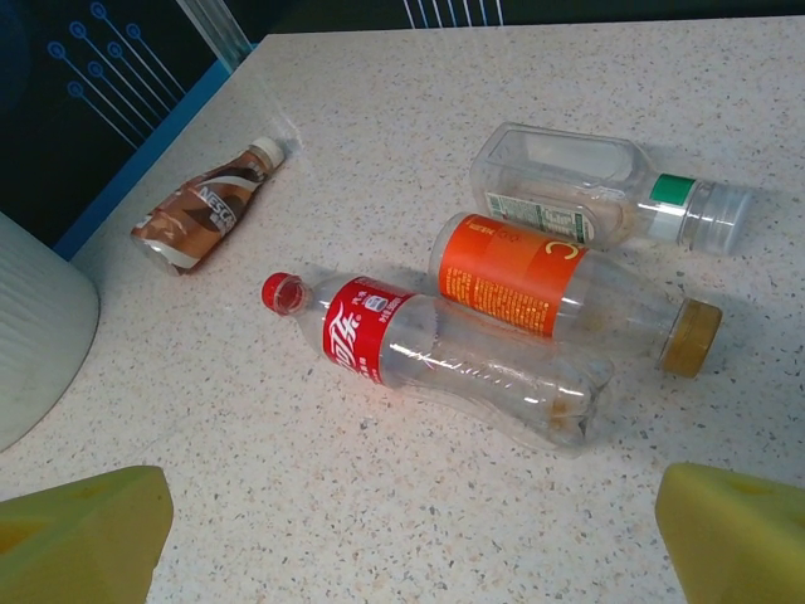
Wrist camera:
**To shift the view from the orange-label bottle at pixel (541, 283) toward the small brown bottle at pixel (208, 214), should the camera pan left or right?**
Left.

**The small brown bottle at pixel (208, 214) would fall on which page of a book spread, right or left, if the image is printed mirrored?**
Right.

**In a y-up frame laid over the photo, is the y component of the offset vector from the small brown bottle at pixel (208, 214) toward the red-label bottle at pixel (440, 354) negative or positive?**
Negative.

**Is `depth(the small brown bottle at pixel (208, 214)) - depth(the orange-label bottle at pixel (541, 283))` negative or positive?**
Positive.

